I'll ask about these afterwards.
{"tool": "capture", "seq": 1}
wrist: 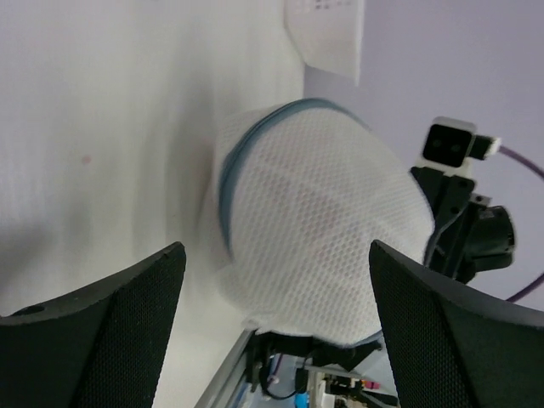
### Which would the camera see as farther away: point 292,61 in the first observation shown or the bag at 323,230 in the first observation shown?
point 292,61 in the first observation shown

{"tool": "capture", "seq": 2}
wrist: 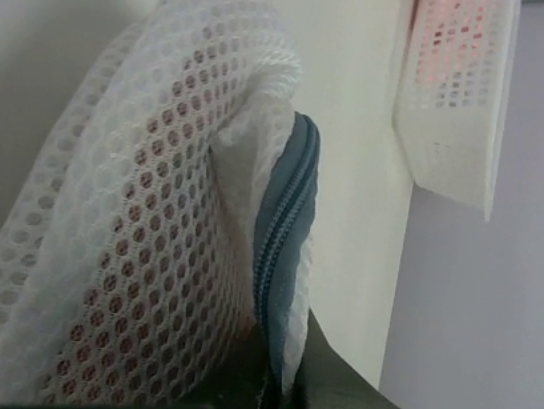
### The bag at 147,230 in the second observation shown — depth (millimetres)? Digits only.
115

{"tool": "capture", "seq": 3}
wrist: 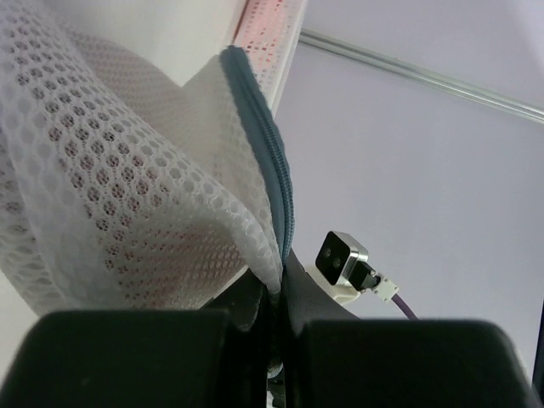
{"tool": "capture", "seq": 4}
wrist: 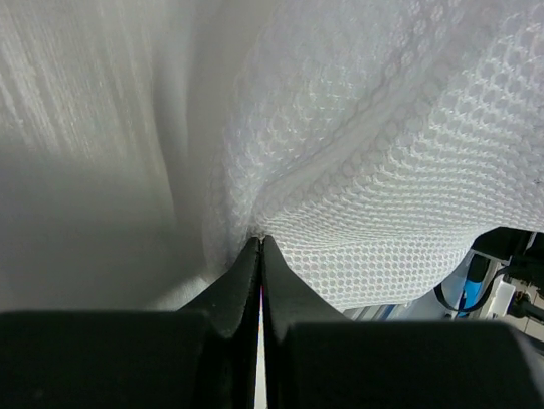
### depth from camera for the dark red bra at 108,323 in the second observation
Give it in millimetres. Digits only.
111

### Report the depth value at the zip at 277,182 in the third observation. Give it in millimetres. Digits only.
111

